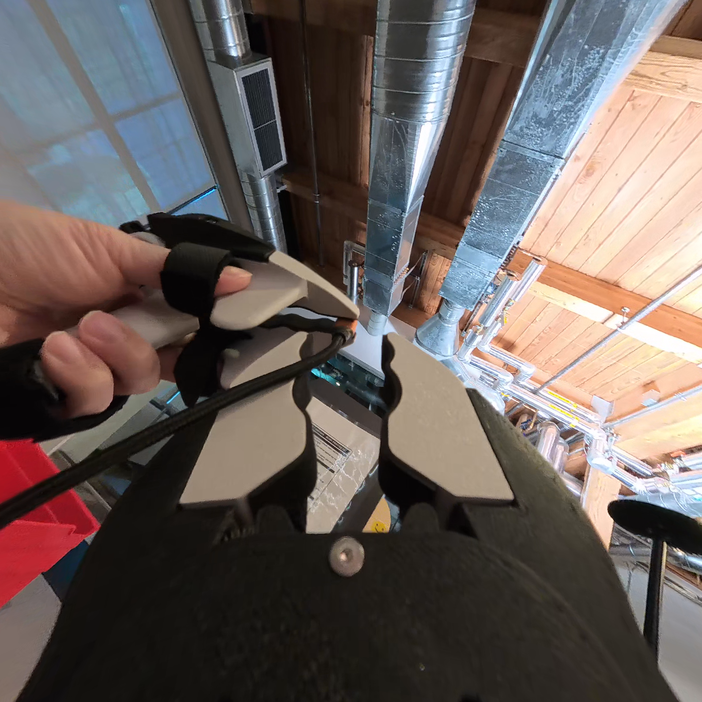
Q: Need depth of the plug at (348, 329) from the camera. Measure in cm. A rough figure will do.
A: 16
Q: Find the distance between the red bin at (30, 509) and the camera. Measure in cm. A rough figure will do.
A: 7
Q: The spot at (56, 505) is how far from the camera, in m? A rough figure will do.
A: 0.35
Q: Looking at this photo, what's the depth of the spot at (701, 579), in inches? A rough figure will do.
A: 130
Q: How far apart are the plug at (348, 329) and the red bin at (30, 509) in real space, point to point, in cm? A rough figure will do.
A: 13
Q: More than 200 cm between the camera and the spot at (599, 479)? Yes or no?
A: yes
